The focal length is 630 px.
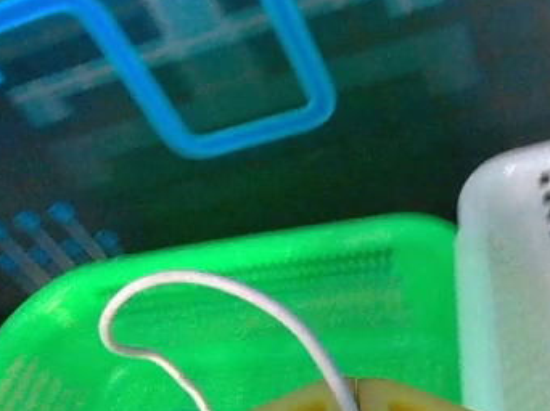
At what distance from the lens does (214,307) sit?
49.8 centimetres

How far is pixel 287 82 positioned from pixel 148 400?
0.912 feet

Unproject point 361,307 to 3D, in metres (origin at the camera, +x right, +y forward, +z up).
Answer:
(0.063, 0.455, -0.074)

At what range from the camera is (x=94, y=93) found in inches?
17.95

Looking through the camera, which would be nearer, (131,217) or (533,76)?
(533,76)

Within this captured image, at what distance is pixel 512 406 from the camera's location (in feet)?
0.985

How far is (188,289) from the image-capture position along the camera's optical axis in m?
0.492

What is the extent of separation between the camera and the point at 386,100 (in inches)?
16.56

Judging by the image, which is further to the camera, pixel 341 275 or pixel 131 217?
pixel 131 217

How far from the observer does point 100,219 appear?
1.795 feet

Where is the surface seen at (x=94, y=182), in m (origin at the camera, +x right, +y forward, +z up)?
(-0.141, 0.518, 0.019)

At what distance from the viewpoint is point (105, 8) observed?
0.407 meters

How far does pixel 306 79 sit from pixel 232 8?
0.067m

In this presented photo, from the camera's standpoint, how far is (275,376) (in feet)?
1.574

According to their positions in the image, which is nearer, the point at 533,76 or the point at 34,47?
the point at 533,76

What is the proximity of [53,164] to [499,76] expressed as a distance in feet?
1.118

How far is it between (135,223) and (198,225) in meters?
0.054
